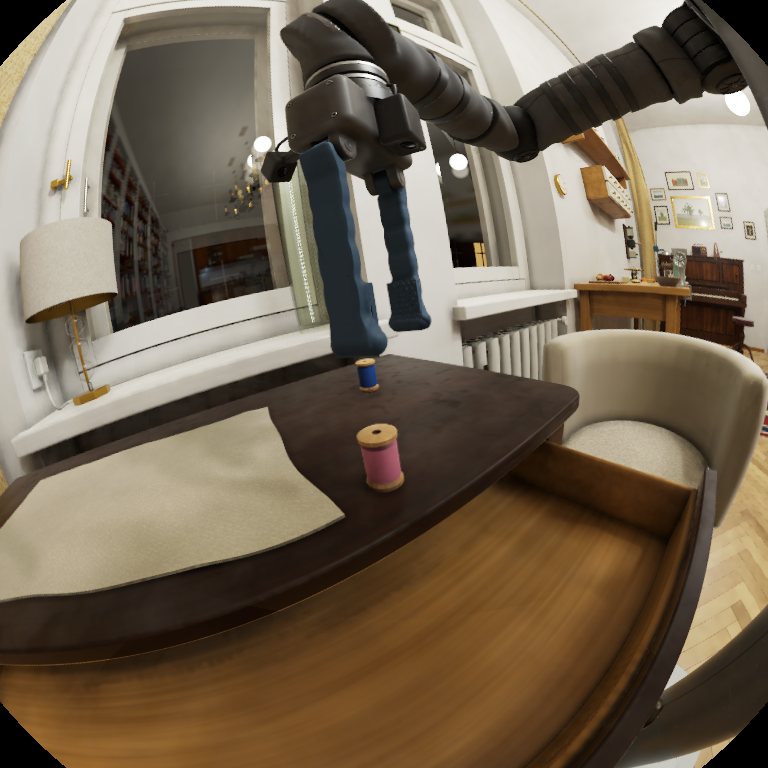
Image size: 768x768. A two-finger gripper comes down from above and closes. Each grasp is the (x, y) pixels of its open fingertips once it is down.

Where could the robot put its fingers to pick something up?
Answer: [[349, 474], [416, 463]]

